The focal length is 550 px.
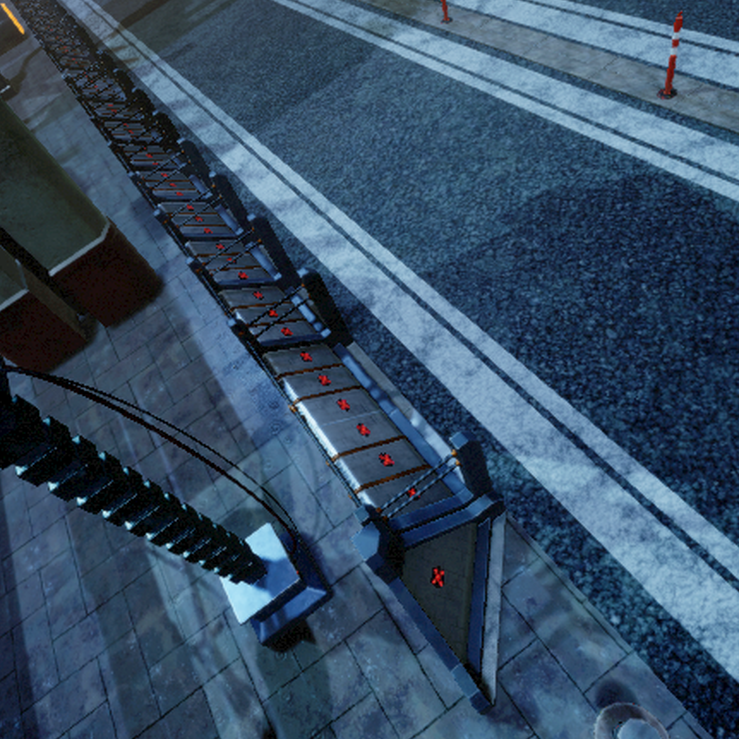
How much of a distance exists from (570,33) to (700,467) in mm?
6824

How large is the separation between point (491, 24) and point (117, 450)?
8612 millimetres

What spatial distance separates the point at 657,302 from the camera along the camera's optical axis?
546 centimetres

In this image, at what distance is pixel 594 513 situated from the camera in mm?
4612

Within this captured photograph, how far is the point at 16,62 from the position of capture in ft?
50.7

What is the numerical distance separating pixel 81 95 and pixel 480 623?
1143 cm

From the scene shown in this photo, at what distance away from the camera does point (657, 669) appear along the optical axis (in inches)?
157

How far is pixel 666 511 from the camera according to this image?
4.49m

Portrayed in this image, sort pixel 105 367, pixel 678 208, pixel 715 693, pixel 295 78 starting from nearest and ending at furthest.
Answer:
pixel 715 693 → pixel 678 208 → pixel 105 367 → pixel 295 78

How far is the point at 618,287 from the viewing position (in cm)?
567

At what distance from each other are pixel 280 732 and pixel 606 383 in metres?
4.01

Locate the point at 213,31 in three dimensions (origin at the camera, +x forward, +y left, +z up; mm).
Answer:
(12218, 3639, 7854)

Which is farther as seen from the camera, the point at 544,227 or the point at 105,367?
the point at 105,367

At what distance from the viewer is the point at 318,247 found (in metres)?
7.23

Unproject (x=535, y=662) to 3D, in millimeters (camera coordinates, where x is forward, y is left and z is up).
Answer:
(4179, -1191, -2124)

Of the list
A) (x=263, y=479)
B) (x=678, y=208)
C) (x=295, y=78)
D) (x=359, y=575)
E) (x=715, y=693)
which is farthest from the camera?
(x=295, y=78)

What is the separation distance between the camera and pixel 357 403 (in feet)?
17.2

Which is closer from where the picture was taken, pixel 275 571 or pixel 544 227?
pixel 275 571

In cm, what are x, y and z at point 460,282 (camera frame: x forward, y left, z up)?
(625, -101, 99)

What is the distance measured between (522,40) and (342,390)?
660 centimetres

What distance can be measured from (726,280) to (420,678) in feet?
14.7

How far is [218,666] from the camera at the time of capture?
4.73 meters

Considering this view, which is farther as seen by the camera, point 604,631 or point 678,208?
point 678,208
